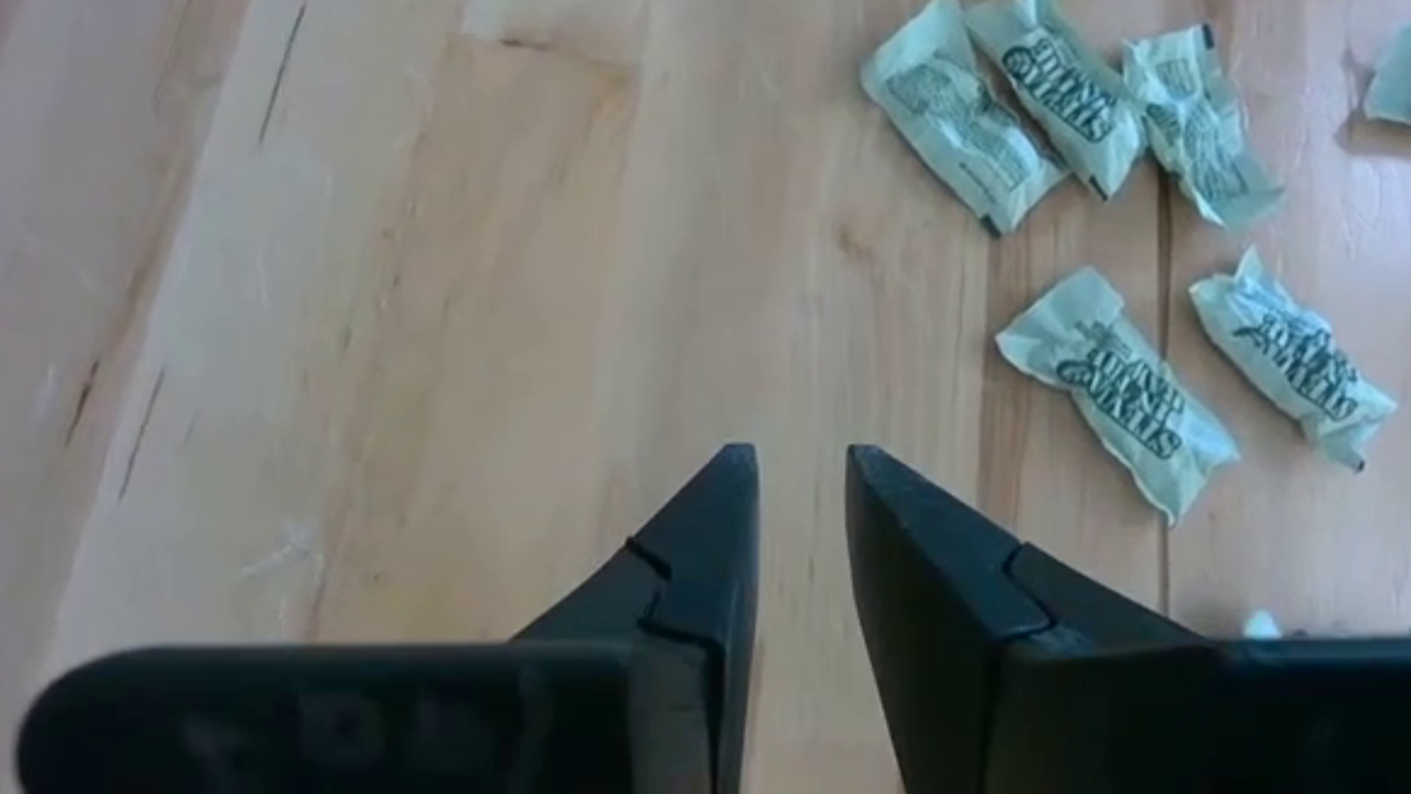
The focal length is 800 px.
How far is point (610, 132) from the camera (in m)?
0.182
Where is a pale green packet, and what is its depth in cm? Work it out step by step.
Position in the image: (1193, 112)
Edge pixels: (1158, 36), (1242, 225)
Apparent span = sqrt((1242 - 1158)^2 + (225 - 36)^2) = 207 px
Physical span: about 5.4 cm
Depth = focal length * physical span / apparent span = 800 * 5.4 / 207 = 20.9 cm
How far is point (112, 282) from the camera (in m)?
0.161
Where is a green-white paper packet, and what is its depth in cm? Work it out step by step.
Position in the image: (1074, 343)
Edge pixels: (1040, 302), (1208, 473)
Apparent span = sqrt((1208 - 1040)^2 + (473 - 302)^2) = 240 px
Physical span: about 5.3 cm
Depth = focal length * physical span / apparent span = 800 * 5.3 / 240 = 17.7 cm
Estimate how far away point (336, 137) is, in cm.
17.4
